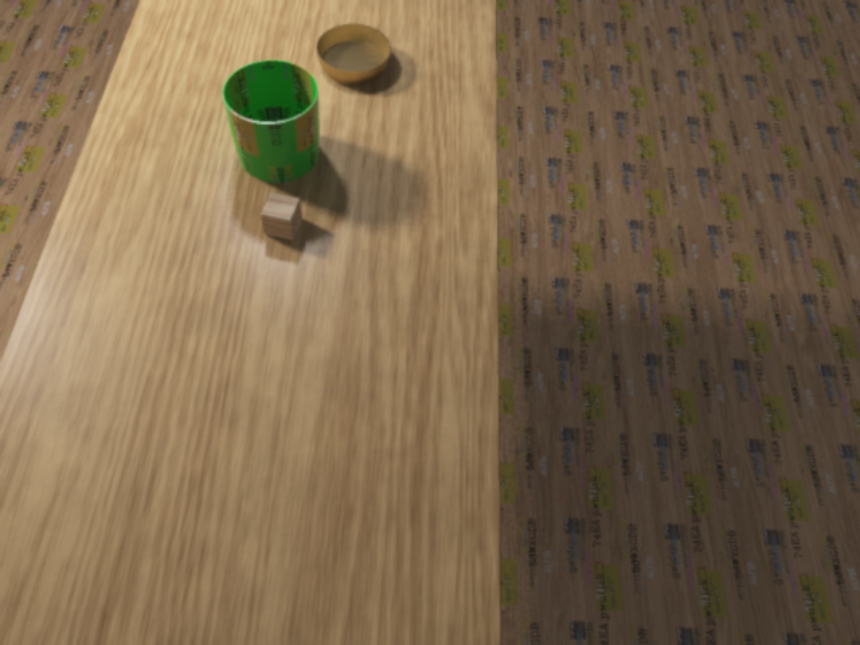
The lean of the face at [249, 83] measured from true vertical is 1°.
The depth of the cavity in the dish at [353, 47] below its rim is 1.1 inches.
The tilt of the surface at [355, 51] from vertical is 90°.
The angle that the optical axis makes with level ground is 56°.
